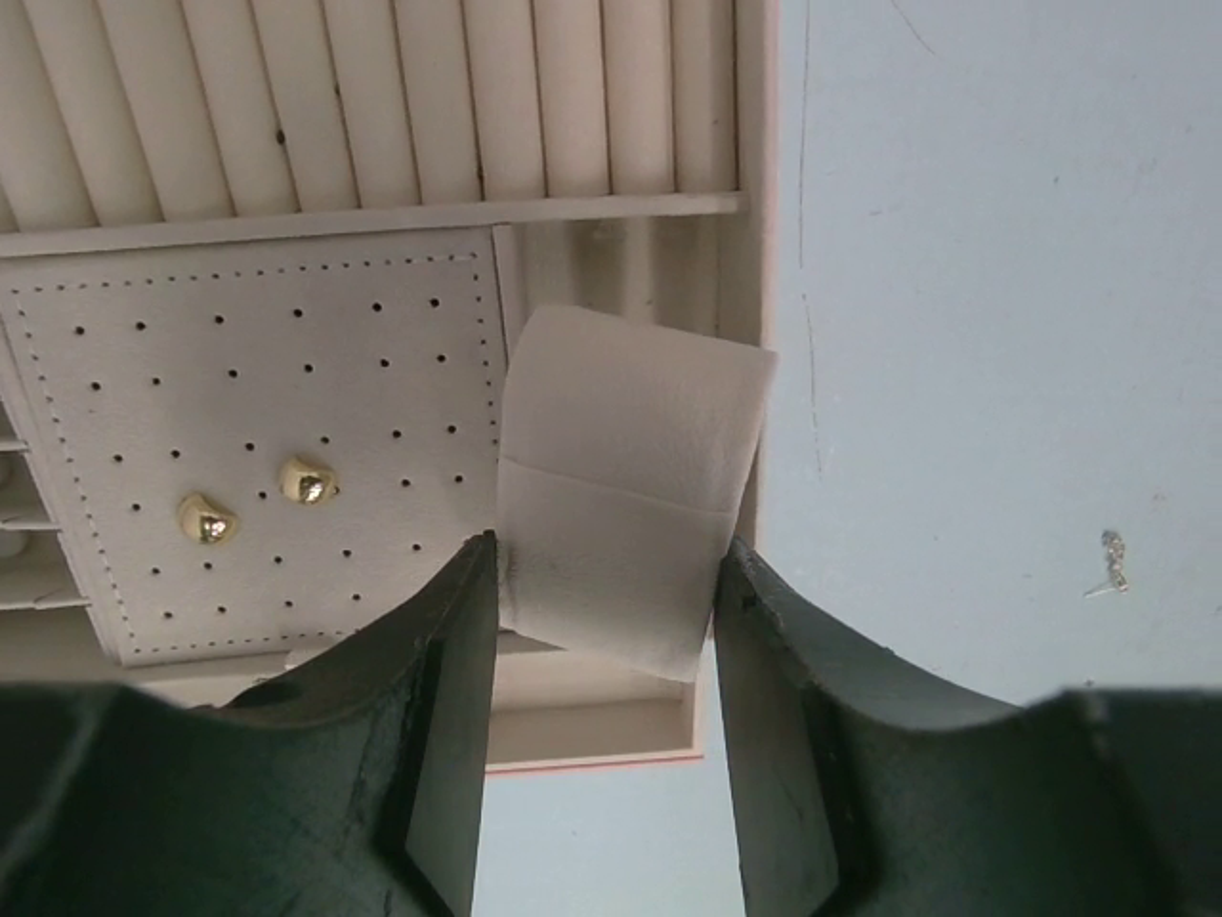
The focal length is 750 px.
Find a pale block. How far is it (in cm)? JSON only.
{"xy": [621, 499], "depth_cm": 13.7}
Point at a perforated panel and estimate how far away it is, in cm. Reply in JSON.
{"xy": [249, 383], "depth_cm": 16.0}
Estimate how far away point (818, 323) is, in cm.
23.9
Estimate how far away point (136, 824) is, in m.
0.041
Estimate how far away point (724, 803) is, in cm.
32.4
